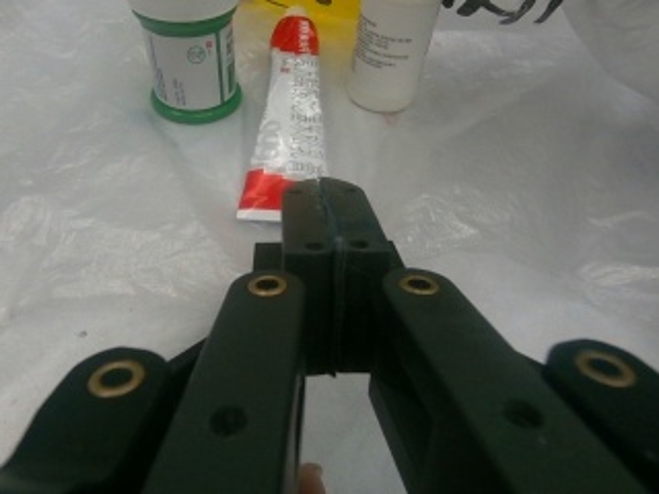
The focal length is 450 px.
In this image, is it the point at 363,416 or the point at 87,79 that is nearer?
the point at 363,416

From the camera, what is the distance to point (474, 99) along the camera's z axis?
21.6 cm

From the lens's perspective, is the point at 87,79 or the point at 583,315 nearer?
the point at 583,315

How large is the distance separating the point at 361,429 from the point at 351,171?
9.6 cm

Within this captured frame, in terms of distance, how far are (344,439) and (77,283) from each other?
0.091 metres

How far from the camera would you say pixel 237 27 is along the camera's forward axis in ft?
0.773

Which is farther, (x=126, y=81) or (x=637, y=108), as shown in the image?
(x=637, y=108)

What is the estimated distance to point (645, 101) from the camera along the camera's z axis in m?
0.231

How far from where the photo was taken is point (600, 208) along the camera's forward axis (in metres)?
0.177

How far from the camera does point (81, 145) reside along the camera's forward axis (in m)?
0.165

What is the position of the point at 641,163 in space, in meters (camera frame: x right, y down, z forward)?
(0.132, -0.035, 0.199)

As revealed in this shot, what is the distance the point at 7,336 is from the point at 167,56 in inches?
4.47

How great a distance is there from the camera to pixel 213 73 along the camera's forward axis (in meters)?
0.177

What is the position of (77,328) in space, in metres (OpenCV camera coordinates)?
(-0.072, 0.023, 0.122)

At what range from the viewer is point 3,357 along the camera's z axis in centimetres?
11.5

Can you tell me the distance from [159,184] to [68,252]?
0.039m

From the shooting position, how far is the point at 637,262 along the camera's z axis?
16.2cm

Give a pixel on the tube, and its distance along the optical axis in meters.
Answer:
(291, 114), 0.180 meters
